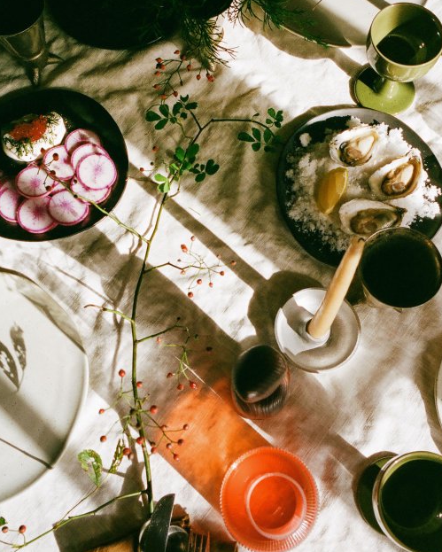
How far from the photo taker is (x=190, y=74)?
0.89 meters

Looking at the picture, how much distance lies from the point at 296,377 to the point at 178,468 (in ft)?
0.78

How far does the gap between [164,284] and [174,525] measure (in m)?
0.37

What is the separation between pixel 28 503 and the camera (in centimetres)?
75

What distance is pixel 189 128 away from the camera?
34.3 inches

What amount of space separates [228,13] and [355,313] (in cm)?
54

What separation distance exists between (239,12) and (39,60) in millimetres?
358

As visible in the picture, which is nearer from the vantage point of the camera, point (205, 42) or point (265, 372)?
point (265, 372)

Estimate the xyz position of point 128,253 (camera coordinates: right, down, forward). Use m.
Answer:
(-0.16, -0.04, 0.83)

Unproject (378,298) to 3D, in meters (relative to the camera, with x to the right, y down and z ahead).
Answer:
(0.23, 0.03, 0.70)

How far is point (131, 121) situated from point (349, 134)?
376 millimetres

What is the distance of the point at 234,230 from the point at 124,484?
45cm

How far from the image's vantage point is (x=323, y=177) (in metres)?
0.78

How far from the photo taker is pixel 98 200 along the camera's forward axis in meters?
0.78

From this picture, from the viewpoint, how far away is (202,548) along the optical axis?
687 mm

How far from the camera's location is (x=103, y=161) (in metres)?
0.78

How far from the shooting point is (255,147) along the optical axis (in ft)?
2.75

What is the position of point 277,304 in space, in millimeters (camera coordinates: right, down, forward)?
(95, 48, 817)

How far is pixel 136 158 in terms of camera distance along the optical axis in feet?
2.83
